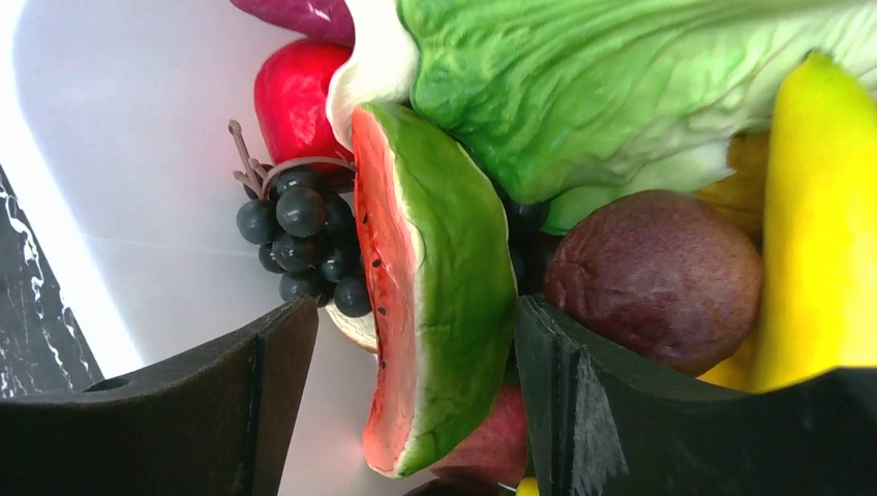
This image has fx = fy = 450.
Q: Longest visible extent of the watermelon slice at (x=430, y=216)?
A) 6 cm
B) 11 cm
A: B
